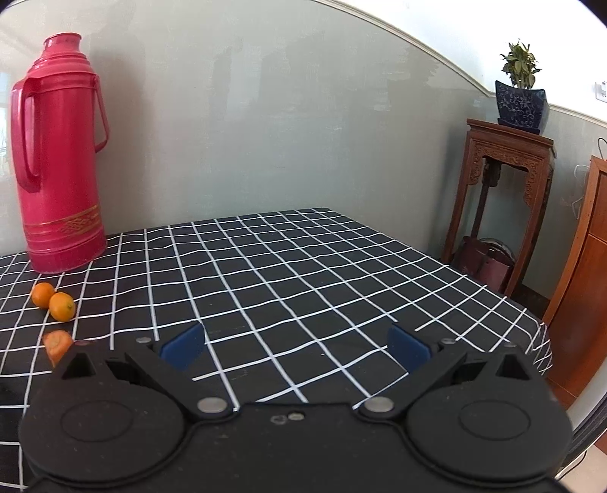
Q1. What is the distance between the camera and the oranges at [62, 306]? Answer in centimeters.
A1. 21.0 cm.

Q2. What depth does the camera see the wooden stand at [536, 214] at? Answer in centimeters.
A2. 60.8 cm.

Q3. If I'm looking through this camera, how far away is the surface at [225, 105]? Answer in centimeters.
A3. 47.7 cm.

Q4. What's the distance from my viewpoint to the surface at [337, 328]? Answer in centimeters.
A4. 26.8 cm.

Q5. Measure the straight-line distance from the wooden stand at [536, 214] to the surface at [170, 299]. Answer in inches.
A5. 36.7 in.

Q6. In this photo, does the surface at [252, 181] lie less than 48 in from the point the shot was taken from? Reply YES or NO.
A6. YES.

